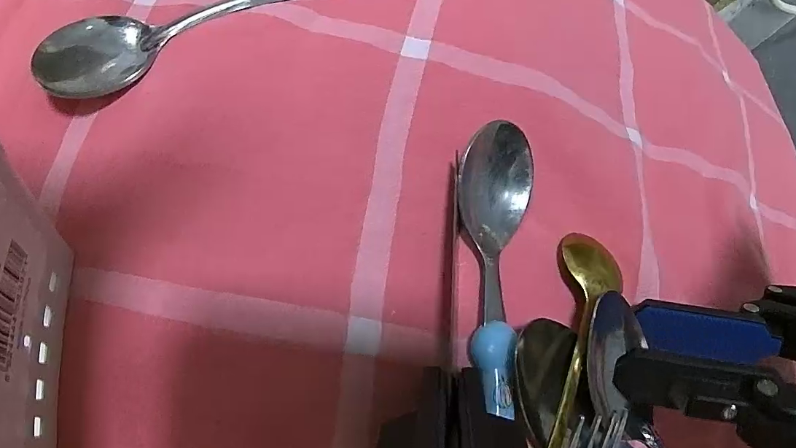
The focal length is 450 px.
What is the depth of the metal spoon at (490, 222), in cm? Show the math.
Real span ≈ 5.4 cm
Edge pixels: (482, 289), (503, 121)
Span in the image = √((503 - 482)² + (289 - 121)²) = 169 px
Distance = focal length · real span / span in the image = 450 · 5.4 / 169 = 14.4 cm
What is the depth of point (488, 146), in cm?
13.6
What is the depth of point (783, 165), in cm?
25.0
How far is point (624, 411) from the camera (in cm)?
12.4
